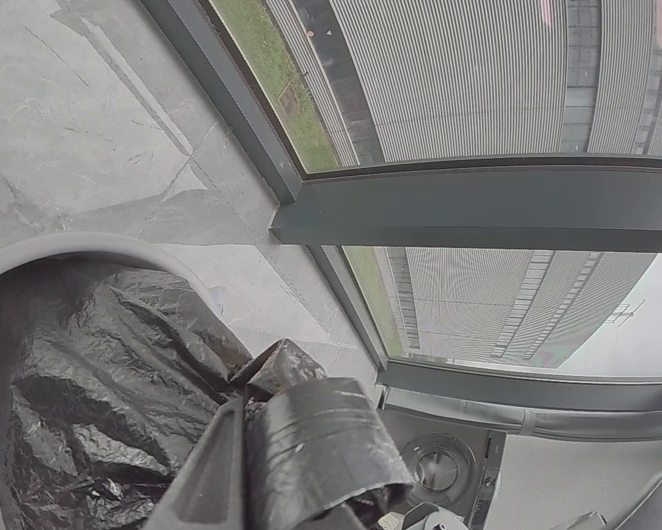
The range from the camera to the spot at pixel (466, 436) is 1.50m.
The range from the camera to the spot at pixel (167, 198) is 0.37m.
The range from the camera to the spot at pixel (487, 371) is 1.53m.
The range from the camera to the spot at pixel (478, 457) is 1.42m.
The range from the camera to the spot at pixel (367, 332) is 1.23m.
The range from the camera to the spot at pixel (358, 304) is 1.08m.
